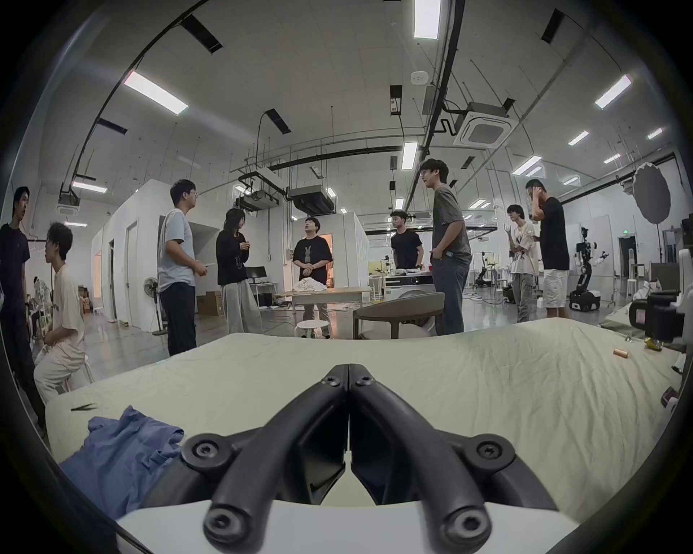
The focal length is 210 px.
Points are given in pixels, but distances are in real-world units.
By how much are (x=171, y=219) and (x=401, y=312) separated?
169.0cm

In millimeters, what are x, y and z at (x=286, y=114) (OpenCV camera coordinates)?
(-1663, -4444, 4248)

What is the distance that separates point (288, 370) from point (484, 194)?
346.19 inches

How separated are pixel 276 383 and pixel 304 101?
5.876 metres

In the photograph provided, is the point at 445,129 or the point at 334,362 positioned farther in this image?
the point at 445,129

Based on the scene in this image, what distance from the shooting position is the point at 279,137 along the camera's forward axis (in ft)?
17.092

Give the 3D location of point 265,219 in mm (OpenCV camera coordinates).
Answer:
(-2913, -2077, 6712)

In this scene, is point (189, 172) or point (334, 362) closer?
point (334, 362)

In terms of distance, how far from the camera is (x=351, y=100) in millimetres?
3946

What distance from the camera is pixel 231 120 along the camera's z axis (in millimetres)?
3942

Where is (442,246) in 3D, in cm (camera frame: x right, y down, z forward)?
(70.8, -23.0, 140.0)

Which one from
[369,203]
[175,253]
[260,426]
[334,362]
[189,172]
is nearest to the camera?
[260,426]

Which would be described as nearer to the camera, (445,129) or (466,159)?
(445,129)

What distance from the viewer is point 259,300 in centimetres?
584.9

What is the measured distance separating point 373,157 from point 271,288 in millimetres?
6028

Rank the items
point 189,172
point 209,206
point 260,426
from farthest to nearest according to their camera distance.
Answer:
point 189,172 > point 209,206 > point 260,426

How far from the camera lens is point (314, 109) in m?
4.206

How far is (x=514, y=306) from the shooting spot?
11.884 feet

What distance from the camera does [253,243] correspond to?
20.872ft

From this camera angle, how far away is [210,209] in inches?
178.02

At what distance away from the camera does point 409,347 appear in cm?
80.4

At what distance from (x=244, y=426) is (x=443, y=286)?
147.8 centimetres

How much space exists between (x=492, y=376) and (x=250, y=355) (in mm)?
880
